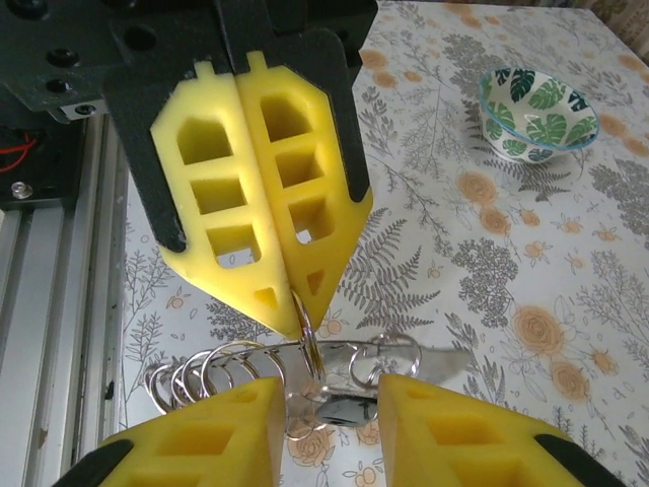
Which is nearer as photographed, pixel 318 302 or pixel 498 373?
pixel 318 302

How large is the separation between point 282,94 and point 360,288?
236 mm

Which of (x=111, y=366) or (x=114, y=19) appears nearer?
(x=114, y=19)

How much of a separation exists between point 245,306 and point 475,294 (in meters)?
0.273

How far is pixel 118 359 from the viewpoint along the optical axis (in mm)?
260

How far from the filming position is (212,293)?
90 mm

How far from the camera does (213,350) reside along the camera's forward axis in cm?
26.8

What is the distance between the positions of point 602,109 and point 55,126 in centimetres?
61.1

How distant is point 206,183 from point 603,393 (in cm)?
33.7

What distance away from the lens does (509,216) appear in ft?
1.234

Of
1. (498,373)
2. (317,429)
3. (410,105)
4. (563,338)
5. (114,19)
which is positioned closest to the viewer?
(114,19)

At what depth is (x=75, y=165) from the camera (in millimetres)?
324

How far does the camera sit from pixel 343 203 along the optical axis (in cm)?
9.6

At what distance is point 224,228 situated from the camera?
0.088 metres

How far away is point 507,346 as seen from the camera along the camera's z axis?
303 mm

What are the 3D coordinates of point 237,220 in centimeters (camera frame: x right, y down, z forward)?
(-2.0, -0.5, 8.8)

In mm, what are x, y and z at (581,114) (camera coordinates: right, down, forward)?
(261, -132, 402)

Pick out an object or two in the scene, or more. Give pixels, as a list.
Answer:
- flat silver blade [347,410]
- keyring [306,326]
